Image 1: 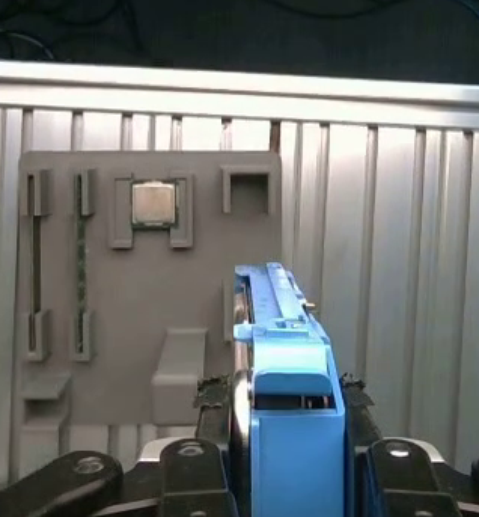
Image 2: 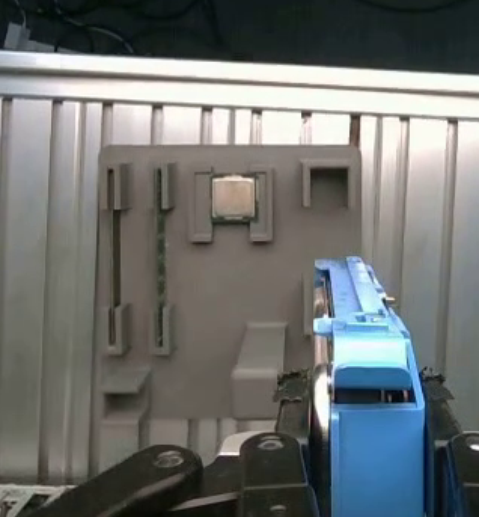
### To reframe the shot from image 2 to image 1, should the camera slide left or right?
Right.

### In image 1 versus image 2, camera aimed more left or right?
Right.

